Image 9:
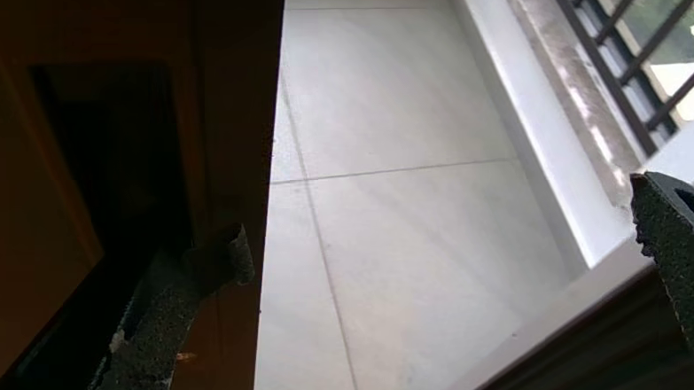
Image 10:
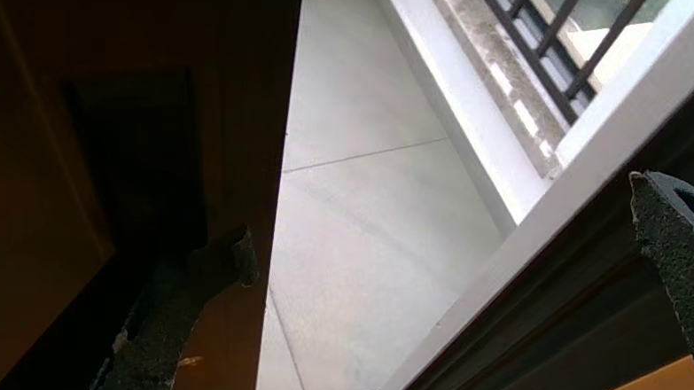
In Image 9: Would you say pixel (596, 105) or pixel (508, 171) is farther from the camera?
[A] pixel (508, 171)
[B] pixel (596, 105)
A
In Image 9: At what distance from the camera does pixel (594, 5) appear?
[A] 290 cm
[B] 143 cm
B
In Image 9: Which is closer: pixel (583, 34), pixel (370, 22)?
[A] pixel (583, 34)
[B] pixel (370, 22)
A
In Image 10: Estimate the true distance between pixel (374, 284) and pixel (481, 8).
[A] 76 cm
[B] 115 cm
A
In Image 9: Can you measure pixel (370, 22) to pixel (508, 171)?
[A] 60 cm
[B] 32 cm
A
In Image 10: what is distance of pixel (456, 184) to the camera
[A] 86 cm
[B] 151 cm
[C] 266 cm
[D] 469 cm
B
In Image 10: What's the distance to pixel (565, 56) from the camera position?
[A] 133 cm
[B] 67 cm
A
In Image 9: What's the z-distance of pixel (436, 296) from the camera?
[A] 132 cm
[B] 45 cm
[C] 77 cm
A
